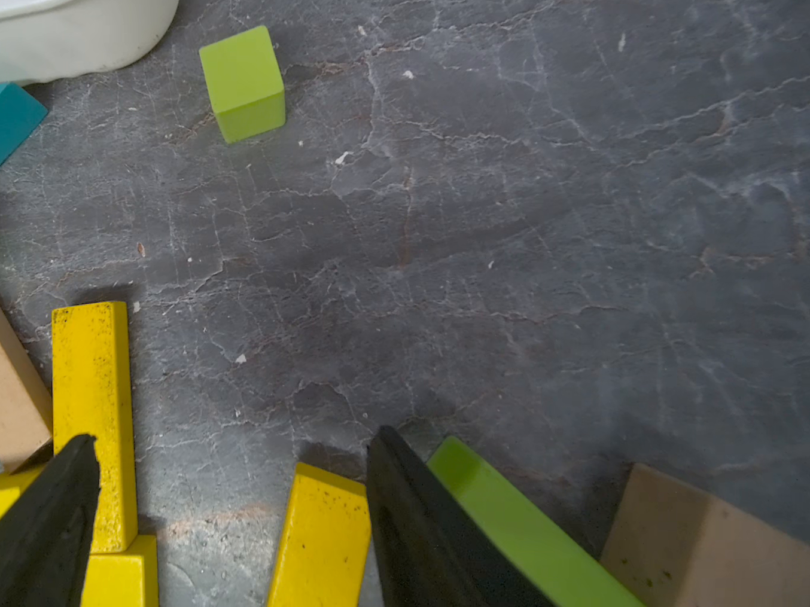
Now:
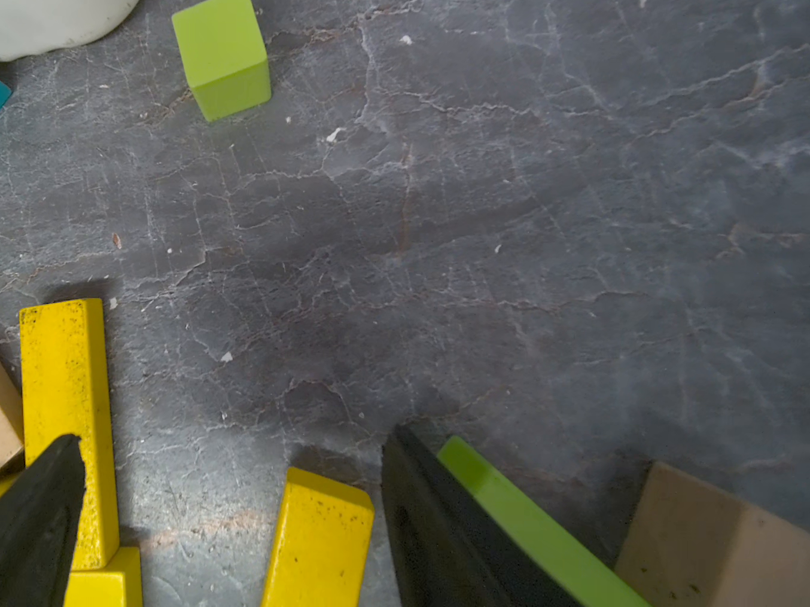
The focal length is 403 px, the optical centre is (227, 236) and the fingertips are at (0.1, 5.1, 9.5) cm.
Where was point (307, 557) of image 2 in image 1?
[314, 544]
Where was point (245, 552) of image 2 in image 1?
[255, 542]
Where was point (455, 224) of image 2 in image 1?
[452, 241]
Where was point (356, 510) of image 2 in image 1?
[360, 501]
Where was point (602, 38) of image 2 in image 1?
[585, 77]
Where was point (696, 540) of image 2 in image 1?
[670, 531]
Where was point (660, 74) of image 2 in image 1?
[637, 111]
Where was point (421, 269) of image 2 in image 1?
[421, 281]
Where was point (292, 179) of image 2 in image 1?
[303, 197]
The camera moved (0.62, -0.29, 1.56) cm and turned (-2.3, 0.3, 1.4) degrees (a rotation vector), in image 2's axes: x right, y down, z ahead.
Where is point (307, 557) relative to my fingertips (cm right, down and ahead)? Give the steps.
Match in image 1: (314, 544)
Lens distortion: small
Corrected for the turn = (314, 544) rotated by (2.3, -0.3, -1.4) degrees = (316, 517)
Disparity in y = 517 − 557 = -40 px
Pixels from centre = 517 − 236 = 281 px
Depth = (focal length × move down − pixels from centre × move ahead) / disparity = (403 × (-0.29) − 281 × 1.56) / (-40) = (-116.87 − 438.36) / (-40) = -555.23 / (-40) = 13.9 cm
Right of the camera ≈ 2.8 cm
Down from the camera ≈ 10.4 cm
From the fingertips = (right, down, depth) − fingertips = (2.8, 10.4, 13.9) − (0.1, 5.1, 9.5) = (2.7, 5.3, 4.4) cm
Would closing now pinch that exact spot? no
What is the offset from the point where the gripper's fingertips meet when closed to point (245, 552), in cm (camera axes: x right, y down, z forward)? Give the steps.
Match in image 1: (255, 542)
Lens distortion: small
Corrected for the turn = (255, 542) rotated by (2.3, -0.3, -1.4) degrees = (259, 516)
Disparity in y = 516 − 552 = -36 px
Pixels from centre = 516 − 236 = 280 px
Depth = (focal length × move down − pixels from centre × move ahead) / disparity = (403 × (-0.29) − 280 × 1.56) / (-36) = (-116.87 − 436.8) / (-36) = -553.67 / (-36) = 15.4 cm
Right of the camera ≈ 0.7 cm
Down from the camera ≈ 11.3 cm
From the fingertips = (right, down, depth) − fingertips = (0.7, 11.3, 15.4) − (0.1, 5.1, 9.5) = (0.6, 6.2, 5.9) cm
Would closing now pinch that exact spot? no
